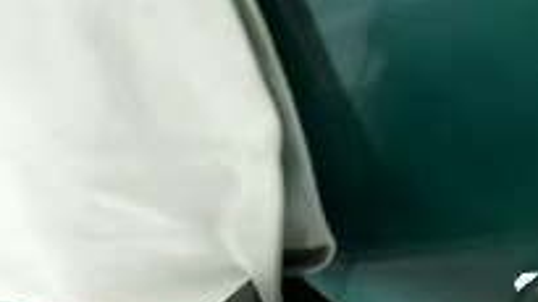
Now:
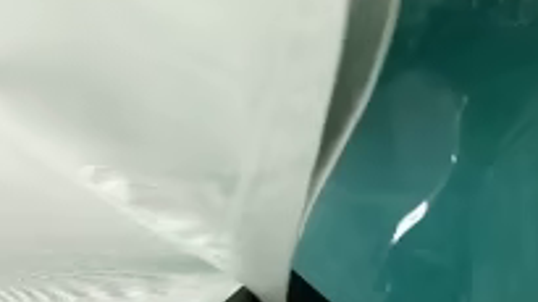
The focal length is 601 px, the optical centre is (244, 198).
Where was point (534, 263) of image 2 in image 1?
out of view
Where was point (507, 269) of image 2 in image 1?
out of view
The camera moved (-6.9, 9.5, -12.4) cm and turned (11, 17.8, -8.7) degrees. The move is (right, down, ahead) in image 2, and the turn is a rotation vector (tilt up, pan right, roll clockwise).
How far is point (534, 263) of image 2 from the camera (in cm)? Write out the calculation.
Match in image 1: out of view, so can't triangulate
Depth ≈ 28.0 cm
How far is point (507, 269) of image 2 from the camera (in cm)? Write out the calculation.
Match in image 1: out of view, so can't triangulate
Depth ≈ 28.5 cm
